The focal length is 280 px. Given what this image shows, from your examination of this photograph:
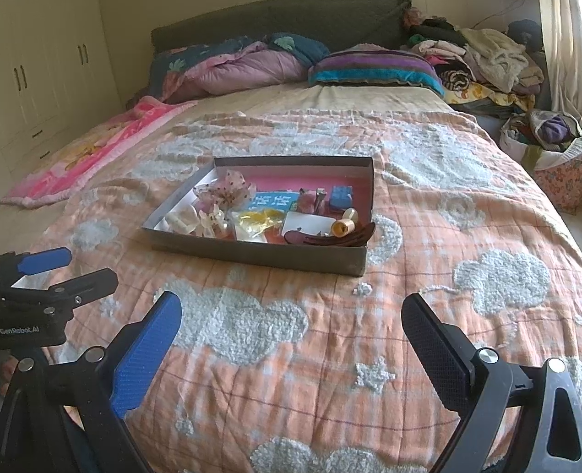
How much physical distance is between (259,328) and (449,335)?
218 mm

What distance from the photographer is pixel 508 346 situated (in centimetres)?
20.1

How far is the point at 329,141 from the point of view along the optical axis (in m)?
0.611

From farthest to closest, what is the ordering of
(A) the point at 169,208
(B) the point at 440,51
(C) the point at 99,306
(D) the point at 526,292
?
1. (B) the point at 440,51
2. (A) the point at 169,208
3. (C) the point at 99,306
4. (D) the point at 526,292

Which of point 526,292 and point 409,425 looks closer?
point 409,425

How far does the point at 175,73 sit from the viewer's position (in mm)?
1210

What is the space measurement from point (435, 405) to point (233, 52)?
5.303 ft

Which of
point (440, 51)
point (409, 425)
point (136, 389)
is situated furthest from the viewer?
point (440, 51)

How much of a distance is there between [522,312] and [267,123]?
736 mm

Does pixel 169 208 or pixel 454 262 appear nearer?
pixel 454 262

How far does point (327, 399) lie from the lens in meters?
0.208

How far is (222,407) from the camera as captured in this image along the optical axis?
0.212 metres

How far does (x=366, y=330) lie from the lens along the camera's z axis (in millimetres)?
250

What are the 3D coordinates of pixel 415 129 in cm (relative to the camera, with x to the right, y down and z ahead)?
(31.9, -26.8, 63.0)

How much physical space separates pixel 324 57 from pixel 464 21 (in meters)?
1.401

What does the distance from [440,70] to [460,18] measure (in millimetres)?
874

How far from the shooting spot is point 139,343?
80 millimetres

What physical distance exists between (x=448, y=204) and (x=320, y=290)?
23.5 cm

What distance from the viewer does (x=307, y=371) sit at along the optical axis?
0.755ft

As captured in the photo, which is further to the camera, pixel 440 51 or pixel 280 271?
pixel 440 51

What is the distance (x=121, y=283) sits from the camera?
329 millimetres

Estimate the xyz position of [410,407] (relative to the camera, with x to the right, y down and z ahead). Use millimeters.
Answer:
(98, 145, 188)

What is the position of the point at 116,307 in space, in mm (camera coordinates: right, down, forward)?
(-221, 94, 301)
